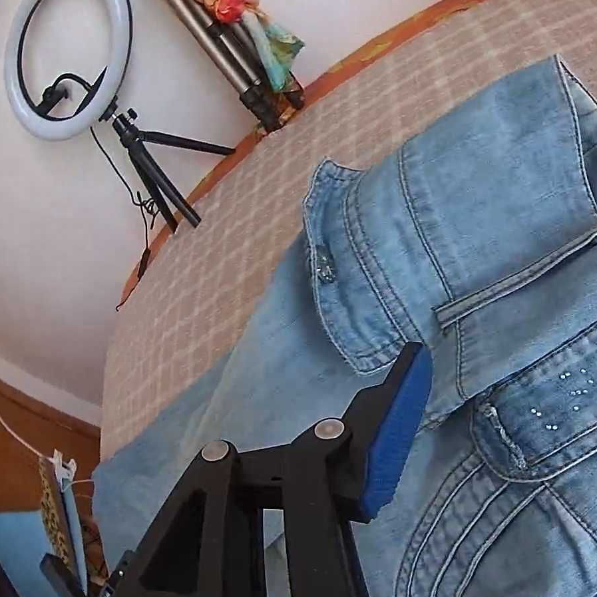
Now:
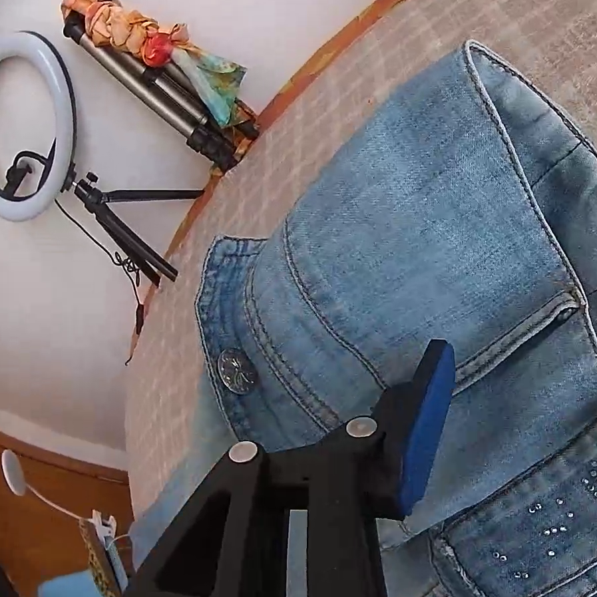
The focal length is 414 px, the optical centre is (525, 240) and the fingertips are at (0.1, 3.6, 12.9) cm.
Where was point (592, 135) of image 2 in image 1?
out of view
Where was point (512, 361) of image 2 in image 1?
[559, 267]
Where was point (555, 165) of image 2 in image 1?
[595, 145]
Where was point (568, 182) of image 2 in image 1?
out of view
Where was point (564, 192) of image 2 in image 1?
out of view
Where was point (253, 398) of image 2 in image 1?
[331, 290]
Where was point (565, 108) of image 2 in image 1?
out of view
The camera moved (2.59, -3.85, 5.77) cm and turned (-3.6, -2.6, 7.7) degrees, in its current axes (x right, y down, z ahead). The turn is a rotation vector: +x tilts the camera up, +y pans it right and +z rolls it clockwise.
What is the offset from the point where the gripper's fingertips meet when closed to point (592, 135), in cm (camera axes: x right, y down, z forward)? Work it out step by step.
Same point in image 1: out of view, so can't triangulate
Depth by eye ~ 16.6 cm
Right of the camera ~ 2.8 cm
Down from the camera ~ -4.4 cm
From the fingertips = (right, down, depth) - fingertips = (2.8, -4.4, 16.6) - (0.1, 3.6, 12.9) = (2.7, -8.0, 3.7) cm
If I closed now, would that point be between the fingertips? no
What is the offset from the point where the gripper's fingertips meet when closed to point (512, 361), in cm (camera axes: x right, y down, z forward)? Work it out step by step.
Same point in image 1: (559, 267)
Lens distortion: small
Corrected for the turn = (559, 267) rotated by (3.6, 2.6, -7.7) degrees = (579, 235)
Disparity in y = 235 - 361 = -126 px
Pixels from centre = 235 - 240 = -5 px
Depth = (focal length * move down - pixels from centre * move ahead) / disparity = (414 * (-3.85) - (-5) * 5.77) / (-126) = (-1593.9 - (-28.85)) / (-126) = -1565.05 / (-126) = 12.4 cm
Right of the camera = (x - centre x) * depth / focal length = (512 - 525) * 12.4 / 414 = -0.4 cm
Down from the camera = (y - centre y) * depth / focal length = (361 - 240) * 12.4 / 414 = 3.6 cm
From the fingertips = (right, down, depth) - fingertips = (-0.4, 3.6, 12.4) - (0.1, 3.6, 12.9) = (-0.5, 0.0, -0.5) cm
If I closed now, would that point be between the fingertips? yes
